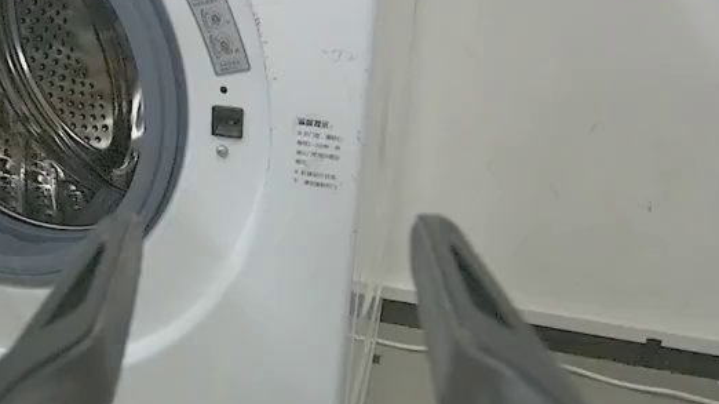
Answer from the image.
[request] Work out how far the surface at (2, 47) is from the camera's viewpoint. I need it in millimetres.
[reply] 708 mm
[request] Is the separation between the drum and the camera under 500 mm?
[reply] no
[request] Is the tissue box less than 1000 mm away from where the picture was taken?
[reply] tissue box not found
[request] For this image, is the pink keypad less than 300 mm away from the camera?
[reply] can't see any pink keypad
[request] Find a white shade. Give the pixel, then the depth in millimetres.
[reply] white shade not found
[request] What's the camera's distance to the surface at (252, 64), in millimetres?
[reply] 436 mm
